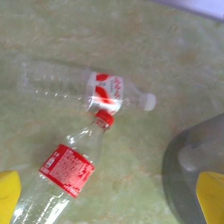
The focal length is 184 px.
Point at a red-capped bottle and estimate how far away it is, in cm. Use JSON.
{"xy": [66, 170], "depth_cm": 22.8}
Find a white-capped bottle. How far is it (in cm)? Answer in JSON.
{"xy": [82, 88], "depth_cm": 34.1}
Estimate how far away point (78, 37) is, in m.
0.38
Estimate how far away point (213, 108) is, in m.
0.43
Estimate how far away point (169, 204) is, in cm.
31.8
